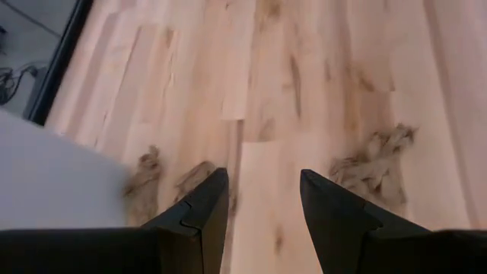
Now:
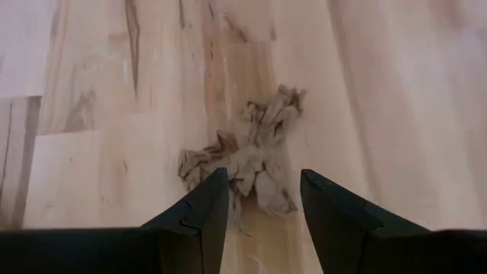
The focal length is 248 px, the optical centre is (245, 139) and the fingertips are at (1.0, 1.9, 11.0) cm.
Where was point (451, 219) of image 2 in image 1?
out of view
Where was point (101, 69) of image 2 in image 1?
[278, 105]
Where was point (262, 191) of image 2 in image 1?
[385, 187]
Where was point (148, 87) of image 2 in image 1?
[307, 117]
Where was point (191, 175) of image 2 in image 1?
[337, 173]
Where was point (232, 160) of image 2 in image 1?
[365, 167]
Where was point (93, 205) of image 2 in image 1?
[275, 187]
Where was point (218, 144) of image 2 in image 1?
[354, 157]
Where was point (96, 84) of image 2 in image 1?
[275, 114]
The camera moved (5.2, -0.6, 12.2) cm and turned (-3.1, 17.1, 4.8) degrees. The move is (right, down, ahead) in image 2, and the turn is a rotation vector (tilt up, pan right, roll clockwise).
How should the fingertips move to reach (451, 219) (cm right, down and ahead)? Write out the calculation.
Same point in image 1: out of view, so can't triangulate
Estimated depth ≈ 15.2 cm
Right of the camera ≈ 12.9 cm
Down from the camera ≈ 5.0 cm
From the fingertips = (right, down, depth) - fingertips = (12.9, 5.0, 15.2) - (1.0, 1.9, 11.0) = (11.9, 3.1, 4.2) cm
Between the fingers? no
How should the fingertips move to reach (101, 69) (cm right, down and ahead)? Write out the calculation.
Same point in image 1: (278, 105)
Lens distortion: small
With the camera's turn undone = (278, 105) rotated by (3.1, -17.1, -4.8) degrees = (200, 91)
Shift in x = 200 - 101 = 99 px
Pixels from centre = 200 - 245 = -45 px
Depth = (focal length * move right - pixels from centre * move ahead) / shift = (248 * 5.2 - (-45) * 12.2) / 99 = (1289.6 - (-549)) / 99 = 1838.6 / 99 = 18.6 cm
Right of the camera = (x - centre x) * depth / focal length = (101 - 245) * 18.6 / 248 = -10.8 cm
Down from the camera = (y - centre y) * depth / focal length = (69 - 139) * 18.6 / 248 = -5.2 cm
From the fingertips = (right, down, depth) - fingertips = (-10.8, -5.2, 18.6) - (1.0, 1.9, 11.0) = (-11.8, -7.1, 7.6) cm
Between the fingers? no
